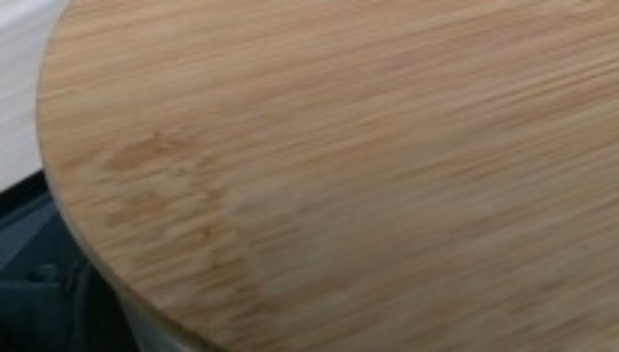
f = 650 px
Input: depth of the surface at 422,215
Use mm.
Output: ~53 millimeters
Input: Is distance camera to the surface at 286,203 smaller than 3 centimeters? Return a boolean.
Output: false
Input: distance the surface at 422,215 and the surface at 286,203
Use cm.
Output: ~1.1 centimeters
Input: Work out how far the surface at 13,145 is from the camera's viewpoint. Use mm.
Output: ~274 millimeters
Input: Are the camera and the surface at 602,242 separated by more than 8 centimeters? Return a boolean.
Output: false
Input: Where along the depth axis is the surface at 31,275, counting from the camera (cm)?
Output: ~7.1 centimeters
